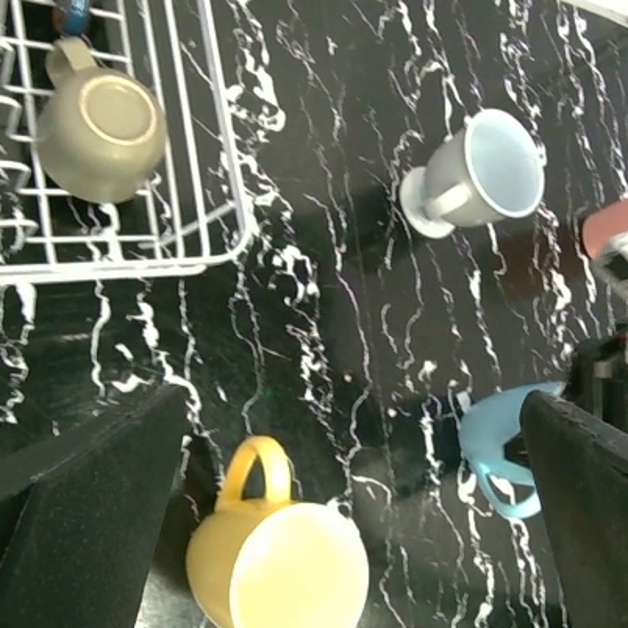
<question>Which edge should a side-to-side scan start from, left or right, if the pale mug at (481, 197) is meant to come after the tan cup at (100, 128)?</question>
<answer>left</answer>
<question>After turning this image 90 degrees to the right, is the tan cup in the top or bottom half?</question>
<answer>top</answer>
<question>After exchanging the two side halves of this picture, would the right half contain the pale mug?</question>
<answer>no</answer>
